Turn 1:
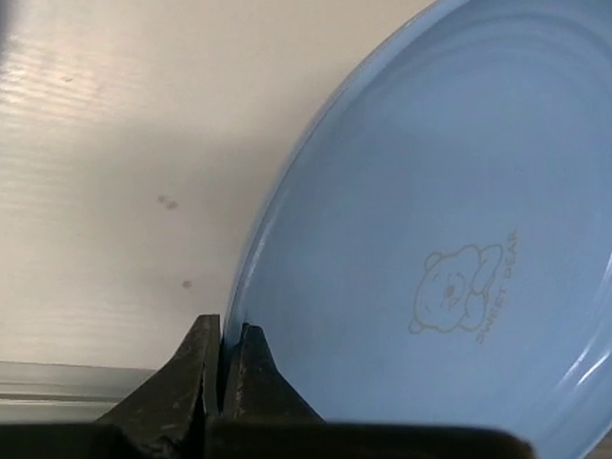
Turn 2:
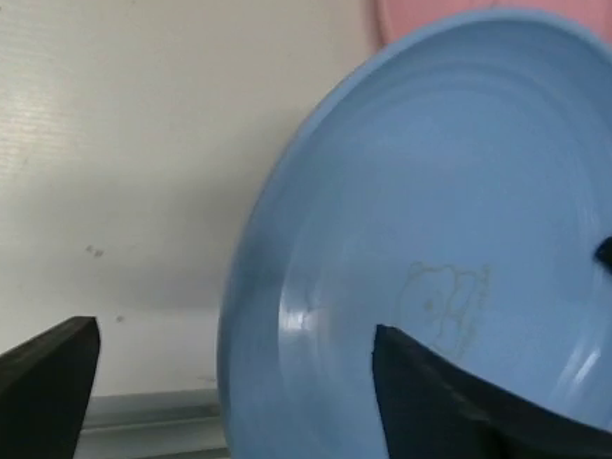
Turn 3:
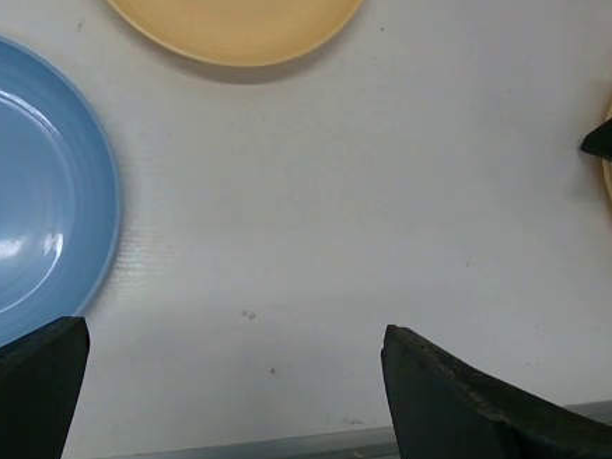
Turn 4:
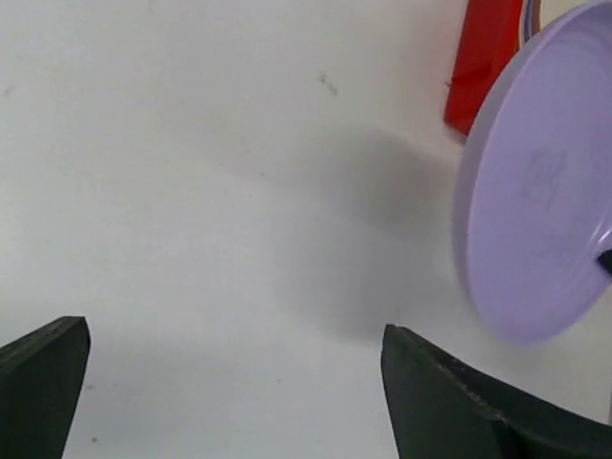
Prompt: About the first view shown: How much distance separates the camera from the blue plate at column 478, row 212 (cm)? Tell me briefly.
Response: Maybe 18.1 centimetres.

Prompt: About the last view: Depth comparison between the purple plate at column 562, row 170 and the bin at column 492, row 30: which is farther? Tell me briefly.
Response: The bin sits farther back.

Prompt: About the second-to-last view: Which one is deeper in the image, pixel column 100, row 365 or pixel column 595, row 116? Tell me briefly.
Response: Probably pixel column 595, row 116.

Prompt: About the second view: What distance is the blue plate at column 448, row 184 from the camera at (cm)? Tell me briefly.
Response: It's 20.2 centimetres away.

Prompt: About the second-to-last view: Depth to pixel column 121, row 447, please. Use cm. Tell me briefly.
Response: I'd say 31.9 centimetres.

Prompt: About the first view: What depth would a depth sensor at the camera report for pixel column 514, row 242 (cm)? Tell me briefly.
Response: Maybe 19.4 centimetres.

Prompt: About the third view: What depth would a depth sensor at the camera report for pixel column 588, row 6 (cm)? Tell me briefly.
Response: Estimated at 46.4 centimetres.

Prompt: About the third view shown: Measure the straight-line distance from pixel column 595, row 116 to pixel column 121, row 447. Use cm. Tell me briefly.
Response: Looks like 42.5 centimetres.

